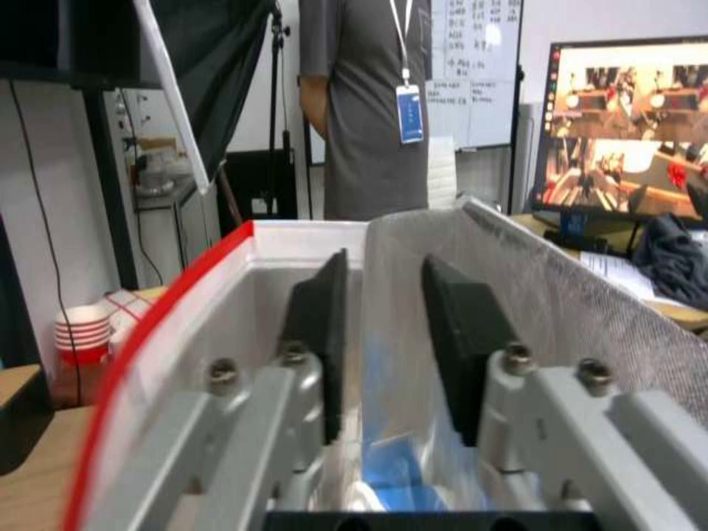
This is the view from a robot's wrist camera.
Tell me the distance from the camera to the spot at pixel (x=40, y=434).
A. 235 millimeters B. 358 millimeters C. 834 millimeters D. 547 millimeters
=> D
Let me know whether the spot at pixel (x=228, y=74) is farther from the camera than 480 millimeters.
A. Yes B. No
=> A
From the camera, how far is the spot at pixel (x=596, y=122)?
A. 1054 millimeters B. 2274 millimeters C. 718 millimeters D. 1548 millimeters
=> A
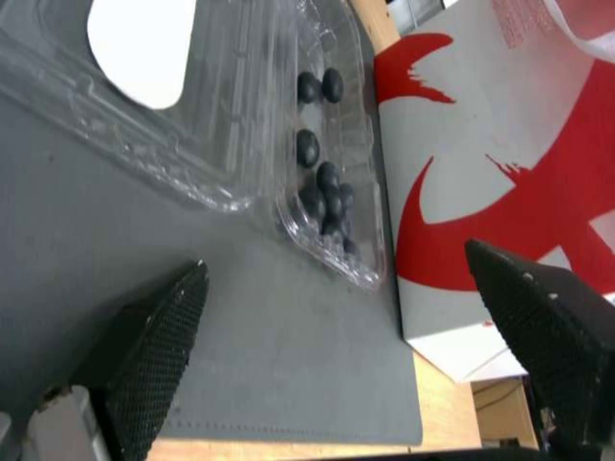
Tell me the distance from the camera to the berries seen at (x=328, y=193).
A. 101 millimeters B. 200 millimeters C. 396 millimeters D. 51 millimeters
=> B
Let me know whether the spot at pixel (x=280, y=384) is farther from the camera than 300 millimeters.
A. No B. Yes
=> A
From the camera, how far is the spot at pixel (x=523, y=83)?
A. 140 millimeters B. 282 millimeters C. 199 millimeters
=> B
